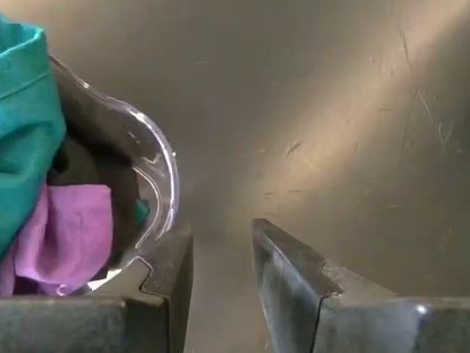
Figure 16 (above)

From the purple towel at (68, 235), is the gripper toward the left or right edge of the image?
right

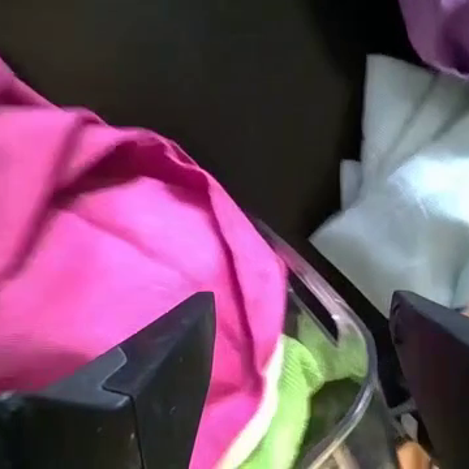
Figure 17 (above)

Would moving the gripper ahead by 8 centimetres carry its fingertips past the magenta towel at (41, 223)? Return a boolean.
true

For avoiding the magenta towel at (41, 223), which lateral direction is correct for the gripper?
right

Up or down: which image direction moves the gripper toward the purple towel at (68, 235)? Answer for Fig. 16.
down

